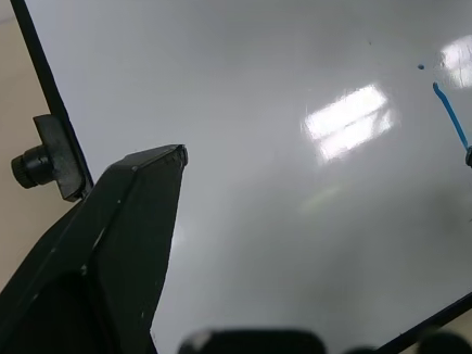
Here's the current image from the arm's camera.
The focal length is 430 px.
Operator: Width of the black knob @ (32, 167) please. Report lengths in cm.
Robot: 1.3
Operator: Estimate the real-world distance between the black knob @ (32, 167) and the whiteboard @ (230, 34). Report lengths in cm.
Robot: 8.9
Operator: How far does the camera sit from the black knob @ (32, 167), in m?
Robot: 0.151
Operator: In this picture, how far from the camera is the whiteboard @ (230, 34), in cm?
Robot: 17.7
